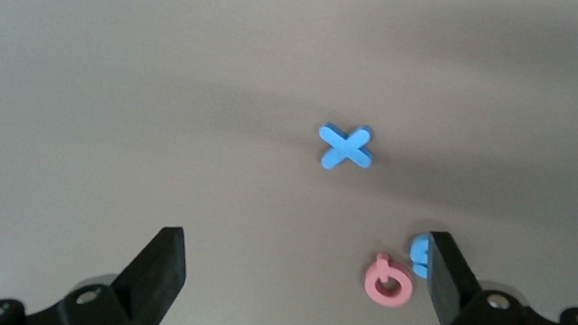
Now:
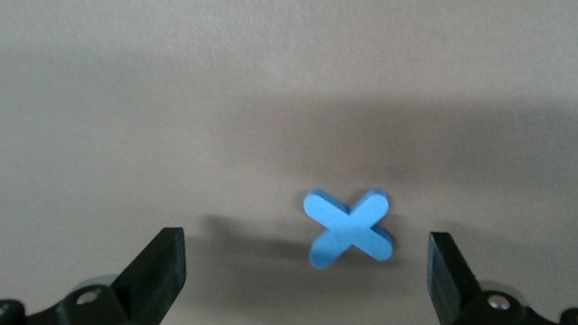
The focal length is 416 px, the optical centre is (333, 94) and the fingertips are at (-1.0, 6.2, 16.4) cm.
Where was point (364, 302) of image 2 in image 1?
[353, 189]
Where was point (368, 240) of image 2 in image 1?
[357, 155]
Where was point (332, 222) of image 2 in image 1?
[335, 143]
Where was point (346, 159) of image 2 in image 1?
[346, 106]
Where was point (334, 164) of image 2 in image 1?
[339, 108]
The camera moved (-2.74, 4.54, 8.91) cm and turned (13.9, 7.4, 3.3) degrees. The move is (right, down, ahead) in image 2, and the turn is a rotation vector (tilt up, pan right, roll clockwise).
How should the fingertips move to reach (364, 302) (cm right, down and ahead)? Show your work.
Same point in image 1: (353, 189)
Lens distortion: small
With the camera's turn undone = (353, 189) rotated by (-13.9, -7.4, -3.3) degrees = (307, 304)
Disparity in x = 307 - 364 = -57 px
Pixels from centre = 307 - 333 = -26 px
Depth = (focal length × move right - pixels from centre × move ahead) / disparity = (416 × (-2.74) - (-26) × 8.91) / (-57) = (-1139.84 - (-231.66)) / (-57) = -908.18 / (-57) = 15.9 cm
Right of the camera = (x - centre x) × depth / focal length = (364 - 333) × 15.9 / 416 = 1.2 cm
Down from the camera = (y - centre y) × depth / focal length = (302 - 94) × 15.9 / 416 = 8.0 cm
Offset = (right, down, depth) - fingertips = (1.2, 8.0, 15.9) - (-1.0, 6.2, 16.4) = (2.2, 1.8, -0.5) cm
Between the fingers? maybe
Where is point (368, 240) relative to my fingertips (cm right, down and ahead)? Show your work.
Same point in image 1: (357, 155)
Lens distortion: small
With the camera's turn undone = (357, 155) rotated by (-13.9, -7.4, -3.3) degrees = (310, 264)
Disparity in x = 310 - 368 = -58 px
Pixels from centre = 310 - 333 = -23 px
Depth = (focal length × move right - pixels from centre × move ahead) / disparity = (416 × (-2.74) - (-23) × 8.91) / (-58) = (-1139.84 - (-204.93)) / (-58) = -934.91 / (-58) = 16.1 cm
Right of the camera = (x - centre x) × depth / focal length = (368 - 333) × 16.1 / 416 = 1.4 cm
Down from the camera = (y - centre y) × depth / focal length = (240 - 94) × 16.1 / 416 = 5.7 cm
Offset = (right, down, depth) - fingertips = (1.4, 5.7, 16.1) - (-1.0, 6.2, 16.4) = (2.4, -0.5, -0.3) cm
Between the fingers? maybe
